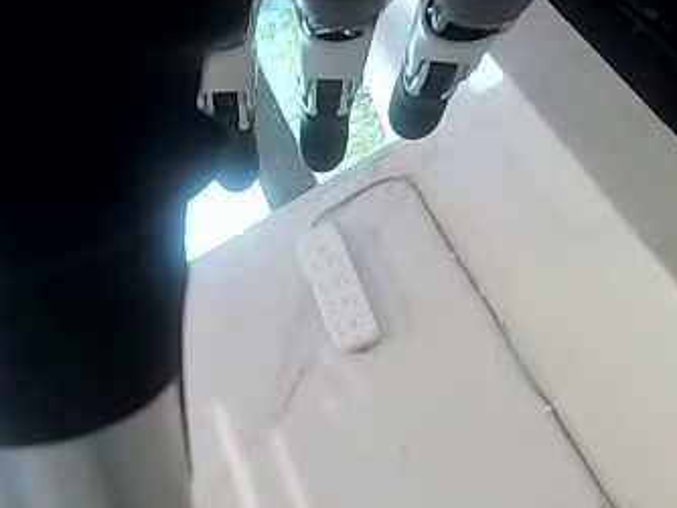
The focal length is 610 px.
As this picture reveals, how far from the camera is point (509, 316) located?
0.863 metres

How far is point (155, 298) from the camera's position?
0.060 metres

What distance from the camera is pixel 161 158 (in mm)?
60

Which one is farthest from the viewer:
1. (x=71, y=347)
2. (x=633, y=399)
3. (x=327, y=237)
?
(x=327, y=237)

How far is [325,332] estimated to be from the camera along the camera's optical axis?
959mm

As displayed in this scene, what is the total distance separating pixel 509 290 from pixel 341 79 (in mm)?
727

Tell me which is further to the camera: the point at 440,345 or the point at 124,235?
the point at 440,345

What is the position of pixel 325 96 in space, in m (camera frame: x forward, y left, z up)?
(0.171, 0.004, 0.042)

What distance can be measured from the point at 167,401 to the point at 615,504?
2.687ft

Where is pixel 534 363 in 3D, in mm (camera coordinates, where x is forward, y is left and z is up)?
(830, -245, -143)

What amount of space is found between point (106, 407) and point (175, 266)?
16 millimetres

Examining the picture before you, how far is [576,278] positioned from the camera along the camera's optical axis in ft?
2.437

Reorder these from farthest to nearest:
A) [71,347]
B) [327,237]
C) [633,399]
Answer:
[327,237], [633,399], [71,347]

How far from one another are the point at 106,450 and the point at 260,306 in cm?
97.1

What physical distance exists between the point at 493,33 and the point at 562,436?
755 millimetres

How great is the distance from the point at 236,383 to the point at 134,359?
935 millimetres

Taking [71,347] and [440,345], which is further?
[440,345]

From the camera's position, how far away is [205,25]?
2.71 inches

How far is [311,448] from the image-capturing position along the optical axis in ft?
2.865

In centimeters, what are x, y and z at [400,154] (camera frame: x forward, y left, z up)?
(105.7, -9.5, 15.8)

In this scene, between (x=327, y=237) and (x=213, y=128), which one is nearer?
(x=213, y=128)

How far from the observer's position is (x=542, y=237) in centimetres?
78.3

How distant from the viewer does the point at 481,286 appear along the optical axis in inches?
35.42
